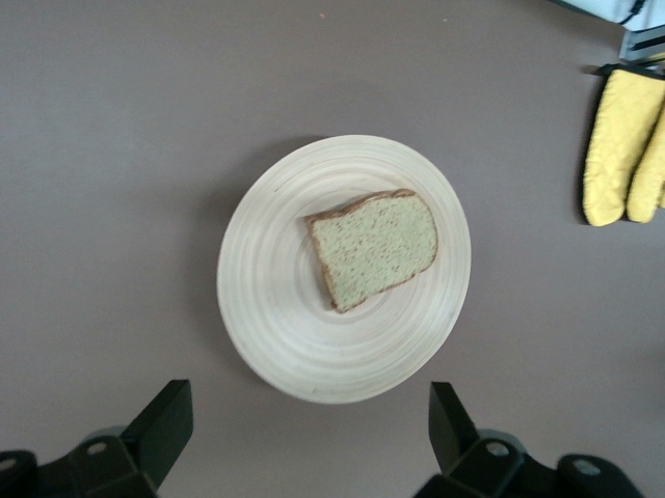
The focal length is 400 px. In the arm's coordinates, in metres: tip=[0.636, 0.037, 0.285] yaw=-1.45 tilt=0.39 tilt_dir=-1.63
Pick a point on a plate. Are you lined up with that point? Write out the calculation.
Plate: pixel (269, 301)
Where the gripper would land: (229, 280)
Offset right in the image ≈ 0.044 m
Offset up in the image ≈ -0.031 m
Image right, in the arm's axes = (cos(yaw), sin(yaw)) = (cos(-1.45), sin(-1.45)) = (0.121, -0.993)
Image up, in the arm's axes = (-sin(yaw), cos(yaw)) = (0.993, 0.121)
Move = offset right * image right + offset up * image up = 0.044 * (0.121, -0.993) + (-0.031) * (0.993, 0.121) = (-0.025, -0.047) m
Goal = tip + move = (0.636, 0.037) + (-0.025, -0.047) = (0.611, -0.010) m
Distance to move = sqrt((-0.025)^2 + (-0.047)^2) = 0.053 m
Lined up (within 0.02 m)? 0.053 >= 0.02, so no
